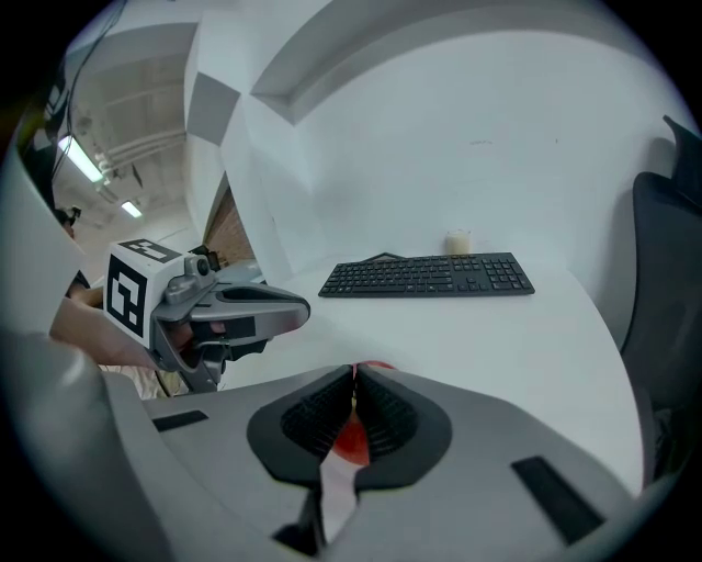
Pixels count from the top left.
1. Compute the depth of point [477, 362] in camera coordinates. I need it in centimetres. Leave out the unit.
16.9
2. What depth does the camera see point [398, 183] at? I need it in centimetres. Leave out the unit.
41.8
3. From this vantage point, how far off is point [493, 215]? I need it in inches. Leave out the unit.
12.1
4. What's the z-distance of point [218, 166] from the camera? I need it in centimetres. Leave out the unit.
86.5
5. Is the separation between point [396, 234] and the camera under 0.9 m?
yep
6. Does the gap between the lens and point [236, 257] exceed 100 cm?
yep
